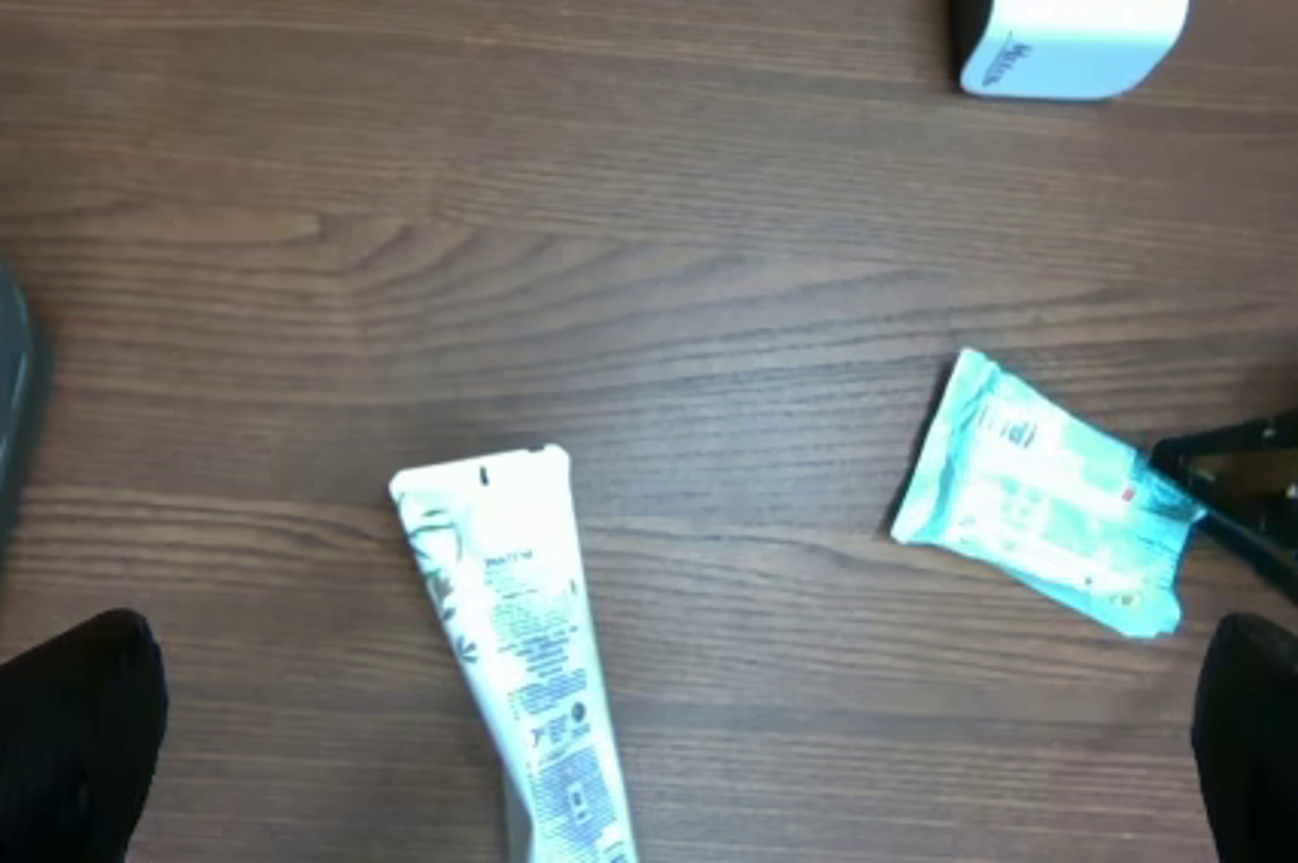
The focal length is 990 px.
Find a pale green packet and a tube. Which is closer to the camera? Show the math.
Pale green packet: pixel (1035, 496), depth: about 42.8 cm
Tube: pixel (481, 508), depth: about 38.5 cm
Depths: 38.5 < 42.8
Closer to the camera: tube
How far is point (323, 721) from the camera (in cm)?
38.9
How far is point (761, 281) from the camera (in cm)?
44.7
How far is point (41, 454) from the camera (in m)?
0.401
